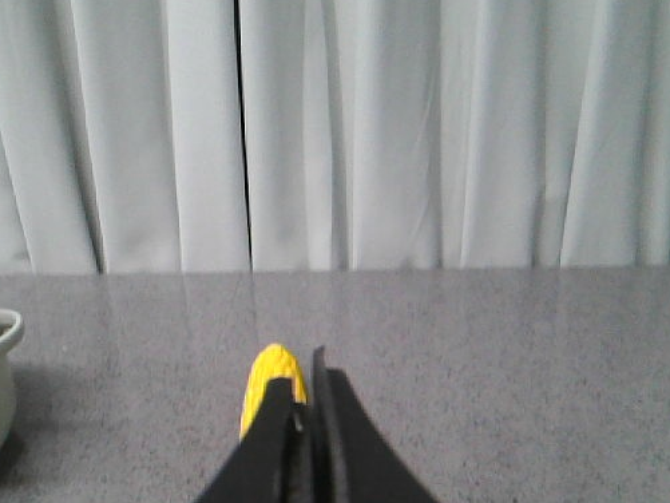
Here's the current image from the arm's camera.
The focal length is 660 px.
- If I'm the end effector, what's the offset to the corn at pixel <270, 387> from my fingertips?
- 0.7 cm to the left, 1.1 cm up and 0.5 cm back
